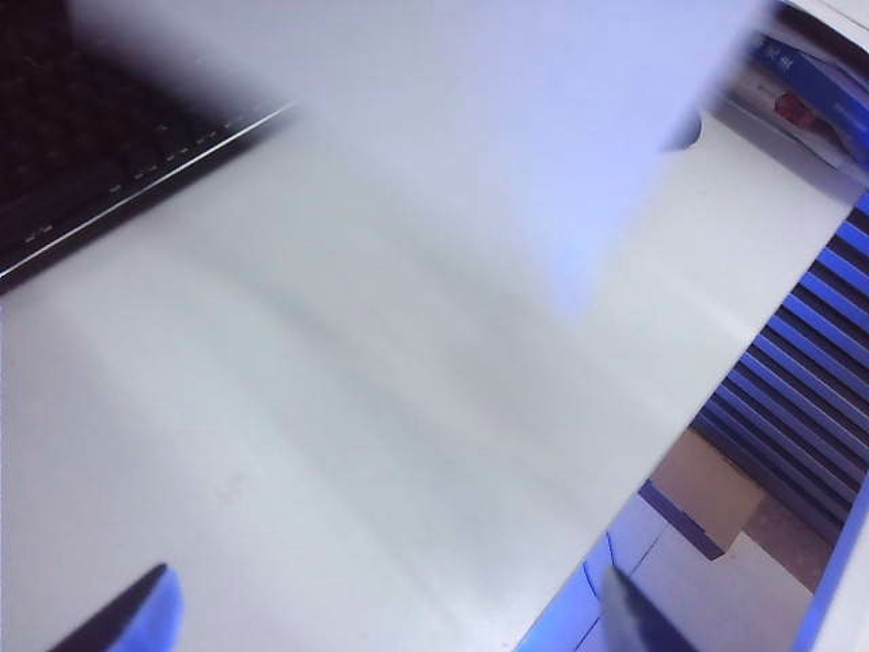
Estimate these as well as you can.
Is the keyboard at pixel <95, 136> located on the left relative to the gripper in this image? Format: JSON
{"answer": true}
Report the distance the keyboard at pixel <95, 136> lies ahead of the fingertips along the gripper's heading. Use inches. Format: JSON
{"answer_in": 12.1}
